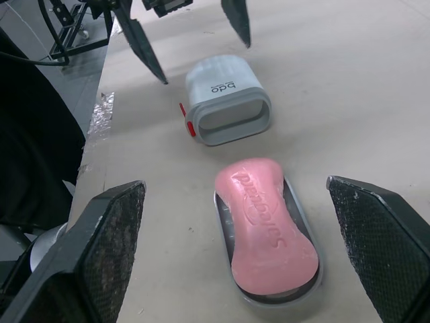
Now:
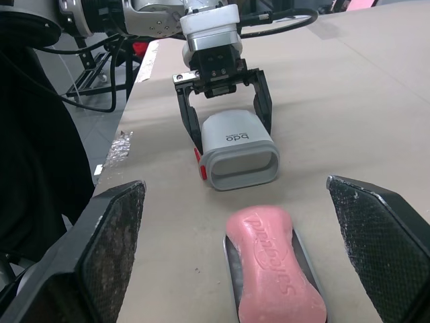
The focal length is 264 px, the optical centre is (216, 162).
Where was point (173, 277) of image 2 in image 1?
[167, 238]
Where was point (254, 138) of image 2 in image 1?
[242, 87]
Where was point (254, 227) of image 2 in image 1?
[242, 182]
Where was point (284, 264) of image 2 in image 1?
[274, 218]
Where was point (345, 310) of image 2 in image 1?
[338, 254]
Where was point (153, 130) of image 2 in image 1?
[135, 89]
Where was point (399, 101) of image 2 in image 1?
[401, 27]
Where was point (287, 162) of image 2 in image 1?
[279, 109]
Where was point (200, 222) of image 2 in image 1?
[191, 181]
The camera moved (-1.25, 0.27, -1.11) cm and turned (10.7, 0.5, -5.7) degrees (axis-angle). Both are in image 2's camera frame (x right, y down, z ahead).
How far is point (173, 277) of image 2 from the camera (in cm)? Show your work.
Match in image 1: (167, 238)
Lens distortion: small
With the camera's turn undone = (167, 238) rotated by (-10.7, -0.5, 5.7) degrees = (150, 289)
Parallax in x = 150 - 173 = -23 px
Pixels from centre = 150 - 216 = -66 px
Depth = (focal length × move right - pixels from centre × move ahead) / parallax = (264 × (-1.25) - (-66) × (-1.11)) / (-23) = (-330 - 73.26) / (-23) = -403.26 / (-23) = 17.5 cm
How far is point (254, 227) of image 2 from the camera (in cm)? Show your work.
Match in image 1: (242, 182)
Lens distortion: small
With the camera's turn undone = (242, 182) rotated by (-10.7, -0.5, 5.7) degrees = (236, 235)
Parallax in x = 236 - 254 = -18 px
Pixels from centre = 236 - 216 = 20 px
Depth = (focal length × move right - pixels from centre × move ahead) / parallax = (264 × (-1.25) - 20 × (-1.11)) / (-18) = (-330 - (-22.2)) / (-18) = -307.8 / (-18) = 17.1 cm
